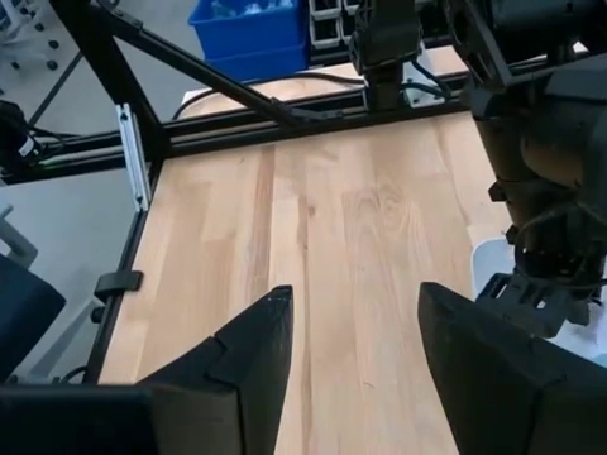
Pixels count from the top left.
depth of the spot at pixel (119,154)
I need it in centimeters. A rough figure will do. 67 cm.
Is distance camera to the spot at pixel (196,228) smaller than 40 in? Yes.
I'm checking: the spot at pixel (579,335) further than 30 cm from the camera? Yes.
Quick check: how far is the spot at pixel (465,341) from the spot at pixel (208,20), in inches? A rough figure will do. 92 in.
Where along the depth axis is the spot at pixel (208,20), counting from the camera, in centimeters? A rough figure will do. 210 cm.
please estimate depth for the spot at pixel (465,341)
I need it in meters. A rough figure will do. 0.08 m.
